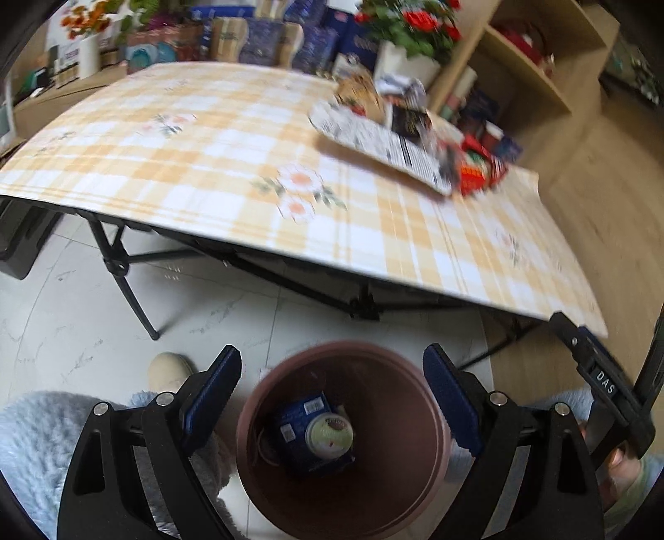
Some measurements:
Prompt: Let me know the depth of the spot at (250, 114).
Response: 25.5 centimeters.

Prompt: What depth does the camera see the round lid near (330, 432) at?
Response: 38.6 centimeters.

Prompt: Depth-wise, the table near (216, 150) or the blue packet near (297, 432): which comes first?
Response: The table.

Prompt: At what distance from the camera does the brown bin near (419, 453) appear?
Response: 28.1 centimeters.

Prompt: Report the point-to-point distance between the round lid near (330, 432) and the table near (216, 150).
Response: 44.3 centimeters.

